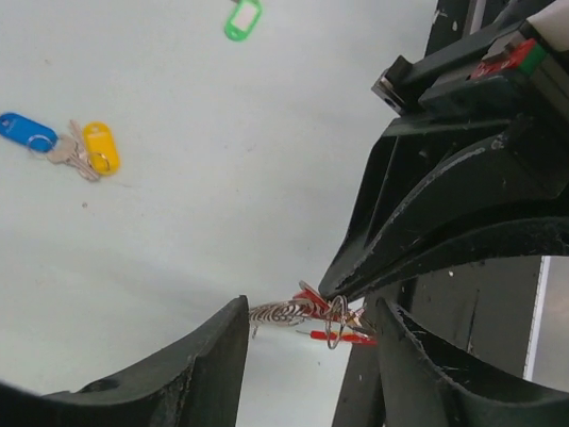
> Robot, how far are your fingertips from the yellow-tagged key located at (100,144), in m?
0.287
